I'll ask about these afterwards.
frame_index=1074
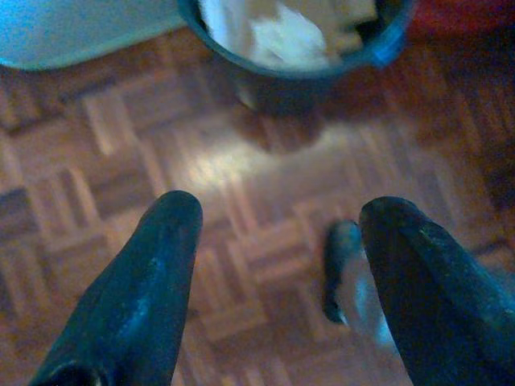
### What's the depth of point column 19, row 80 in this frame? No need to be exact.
63 cm

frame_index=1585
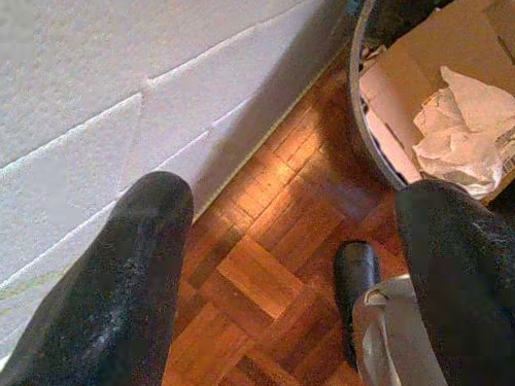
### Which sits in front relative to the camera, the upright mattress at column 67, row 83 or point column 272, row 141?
the upright mattress at column 67, row 83

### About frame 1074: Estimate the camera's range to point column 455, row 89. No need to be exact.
61 cm

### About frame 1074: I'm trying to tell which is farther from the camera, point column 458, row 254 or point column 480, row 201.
point column 480, row 201

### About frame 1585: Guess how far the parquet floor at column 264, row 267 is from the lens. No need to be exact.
63 cm

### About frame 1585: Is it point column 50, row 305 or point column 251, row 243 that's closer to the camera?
point column 50, row 305

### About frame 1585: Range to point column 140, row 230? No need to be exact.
7 cm

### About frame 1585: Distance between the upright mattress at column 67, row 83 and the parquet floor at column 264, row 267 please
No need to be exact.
49 cm

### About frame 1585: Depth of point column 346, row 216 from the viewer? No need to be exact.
62 cm

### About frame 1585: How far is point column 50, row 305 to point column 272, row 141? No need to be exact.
57 cm

